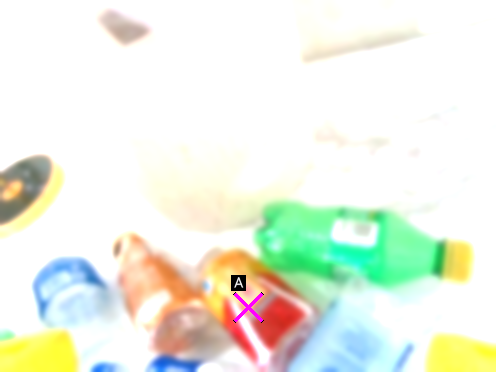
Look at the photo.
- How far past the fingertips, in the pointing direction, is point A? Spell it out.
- one hundred thirty-seven millimetres
